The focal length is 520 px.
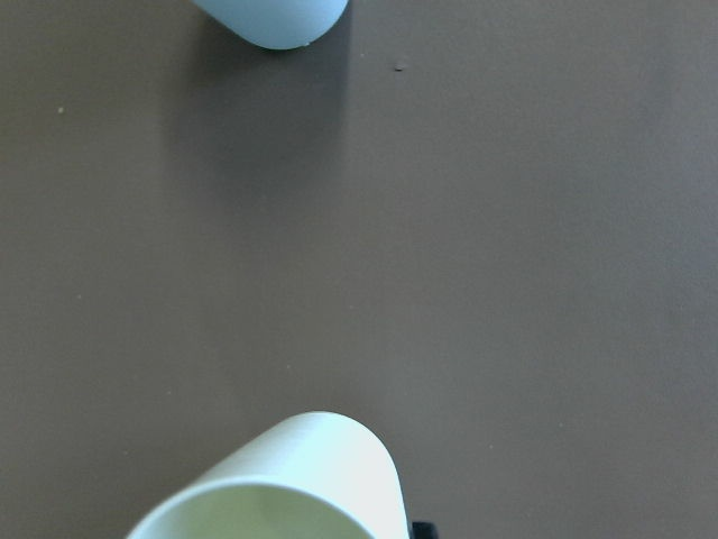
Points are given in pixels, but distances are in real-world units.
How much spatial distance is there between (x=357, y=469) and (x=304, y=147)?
12.8 cm

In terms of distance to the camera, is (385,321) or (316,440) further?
(385,321)

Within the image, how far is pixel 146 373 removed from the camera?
22.3 cm

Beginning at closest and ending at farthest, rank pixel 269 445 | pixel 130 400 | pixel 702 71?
pixel 269 445 → pixel 702 71 → pixel 130 400

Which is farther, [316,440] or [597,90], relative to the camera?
[597,90]

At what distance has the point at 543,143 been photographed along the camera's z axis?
0.203 metres

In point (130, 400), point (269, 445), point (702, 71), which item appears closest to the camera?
point (269, 445)

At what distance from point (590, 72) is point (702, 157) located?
0.174ft

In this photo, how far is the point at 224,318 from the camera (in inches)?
8.60

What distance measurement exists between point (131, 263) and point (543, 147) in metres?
0.177

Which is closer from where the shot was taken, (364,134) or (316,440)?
(316,440)

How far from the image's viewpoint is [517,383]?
20.4 cm

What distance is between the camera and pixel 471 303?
0.677 feet

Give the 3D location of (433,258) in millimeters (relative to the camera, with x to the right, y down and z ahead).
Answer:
(29, -4, 208)

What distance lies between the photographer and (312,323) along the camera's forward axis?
21.4 centimetres

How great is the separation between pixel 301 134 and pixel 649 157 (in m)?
0.136

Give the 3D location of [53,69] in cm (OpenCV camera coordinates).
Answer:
(-13.5, -8.7, 22.7)

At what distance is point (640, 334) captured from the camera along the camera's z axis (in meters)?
0.199

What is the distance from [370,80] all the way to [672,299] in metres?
0.145

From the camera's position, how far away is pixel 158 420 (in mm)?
222

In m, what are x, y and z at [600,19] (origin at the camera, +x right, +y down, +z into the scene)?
(0.093, -0.096, 0.200)

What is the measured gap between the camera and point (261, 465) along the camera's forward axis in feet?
0.429

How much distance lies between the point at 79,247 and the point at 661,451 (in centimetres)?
25.2
